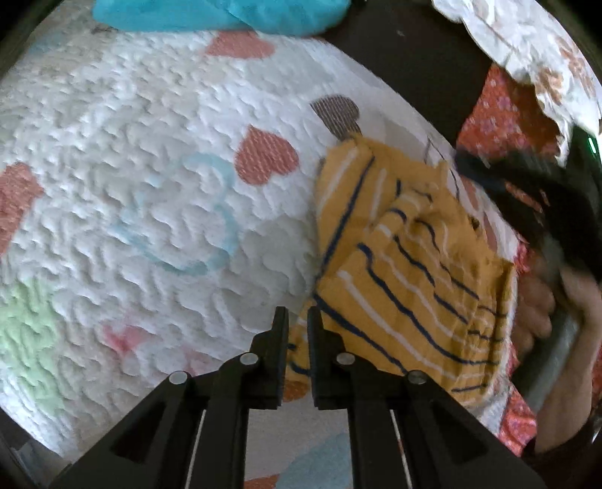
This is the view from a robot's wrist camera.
<question>Hey, which is nearer the camera, the spot at pixel [120, 175] or the spot at pixel [483, 364]?</question>
<answer>the spot at pixel [120, 175]</answer>
<question>From this vantage point, how far off is the spot at pixel [449, 211]?</question>
<answer>around 9 inches</answer>
<question>From the camera, how far is the spot at pixel [302, 129]?</question>
<answer>around 8 inches</answer>
<question>farther from camera: the spot at pixel [241, 183] or the spot at pixel [394, 76]?</question>
<answer>the spot at pixel [394, 76]</answer>
<question>Along the viewing direction, how far away is the spot at pixel [314, 256]?</question>
<answer>around 7 inches</answer>
